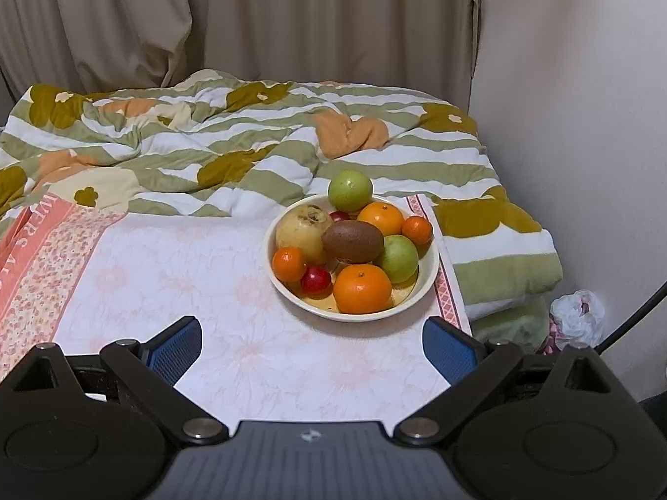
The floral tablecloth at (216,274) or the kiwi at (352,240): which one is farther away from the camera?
The floral tablecloth.

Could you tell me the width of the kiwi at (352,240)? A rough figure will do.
44 millimeters.

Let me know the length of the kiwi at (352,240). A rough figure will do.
64 millimeters.

